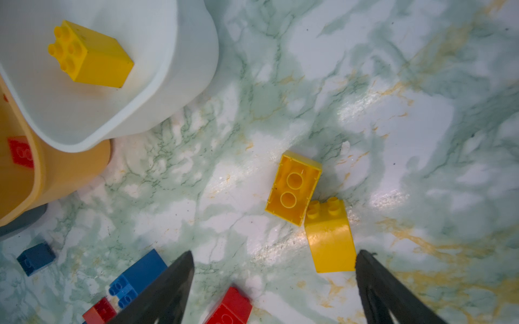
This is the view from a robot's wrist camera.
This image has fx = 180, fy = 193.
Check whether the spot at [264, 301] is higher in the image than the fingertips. No
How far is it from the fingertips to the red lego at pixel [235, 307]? Approx. 134 mm
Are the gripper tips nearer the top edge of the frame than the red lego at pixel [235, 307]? Yes
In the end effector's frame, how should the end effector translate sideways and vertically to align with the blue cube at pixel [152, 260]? 143 mm left; 112 mm down
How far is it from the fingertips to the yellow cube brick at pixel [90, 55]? Approx. 202 mm
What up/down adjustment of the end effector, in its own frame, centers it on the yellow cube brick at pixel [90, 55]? 91 mm up
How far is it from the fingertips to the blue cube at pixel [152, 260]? Approx. 199 mm
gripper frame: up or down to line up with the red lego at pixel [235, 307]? Down
